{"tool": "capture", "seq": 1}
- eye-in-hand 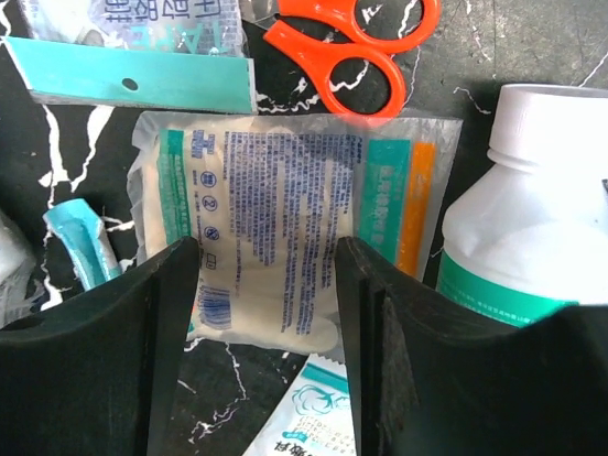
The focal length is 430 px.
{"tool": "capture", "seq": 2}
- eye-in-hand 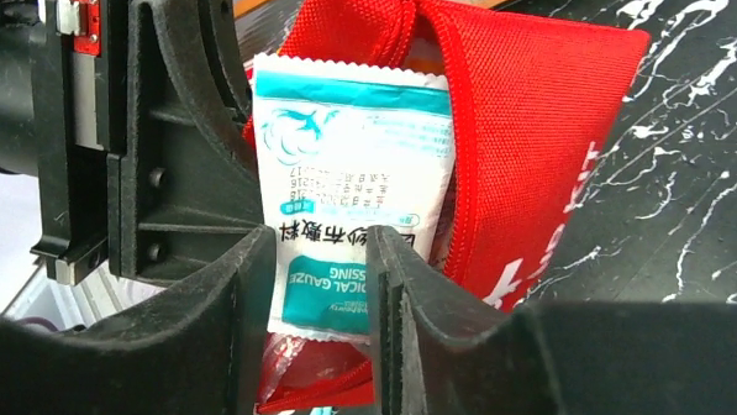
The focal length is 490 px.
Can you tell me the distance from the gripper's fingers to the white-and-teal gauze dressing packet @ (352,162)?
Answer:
Approximately 1.2 in.
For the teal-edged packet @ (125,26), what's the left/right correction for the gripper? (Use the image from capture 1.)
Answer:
Left 1.6 in.
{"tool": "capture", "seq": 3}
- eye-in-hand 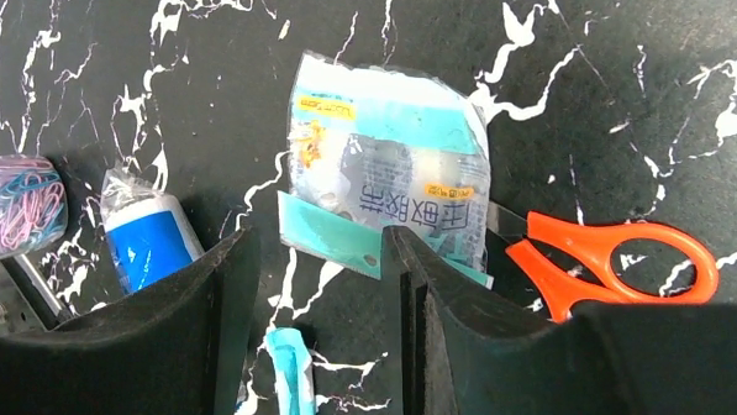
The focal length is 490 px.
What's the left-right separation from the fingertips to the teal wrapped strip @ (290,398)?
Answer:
Left 0.6 in.
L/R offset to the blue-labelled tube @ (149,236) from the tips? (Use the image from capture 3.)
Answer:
Left 2.9 in.
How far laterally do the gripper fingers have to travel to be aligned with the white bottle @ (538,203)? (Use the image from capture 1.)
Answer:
Right 2.6 in.
